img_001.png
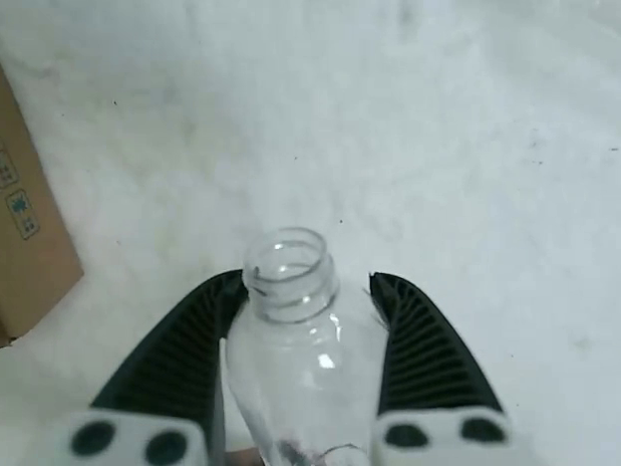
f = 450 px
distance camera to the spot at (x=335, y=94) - 7 in
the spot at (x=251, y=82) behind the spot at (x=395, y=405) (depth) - 4 in
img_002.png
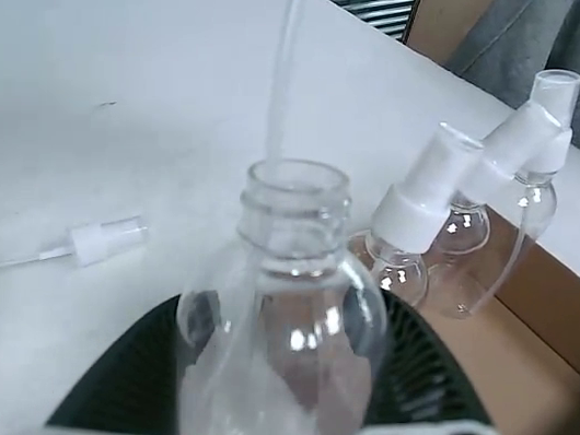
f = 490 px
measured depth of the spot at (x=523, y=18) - 18 in
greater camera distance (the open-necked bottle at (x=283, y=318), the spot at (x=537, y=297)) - the spot at (x=537, y=297)
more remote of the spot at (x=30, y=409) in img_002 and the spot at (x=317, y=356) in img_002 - the spot at (x=30, y=409) in img_002
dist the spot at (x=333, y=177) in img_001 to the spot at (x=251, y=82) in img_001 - 2 in
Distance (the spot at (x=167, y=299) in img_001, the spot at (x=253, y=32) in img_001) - 5 in
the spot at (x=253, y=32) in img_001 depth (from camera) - 7 in
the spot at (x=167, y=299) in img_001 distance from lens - 9 in
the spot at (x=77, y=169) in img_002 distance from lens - 13 in
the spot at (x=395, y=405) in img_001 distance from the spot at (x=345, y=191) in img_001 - 5 in
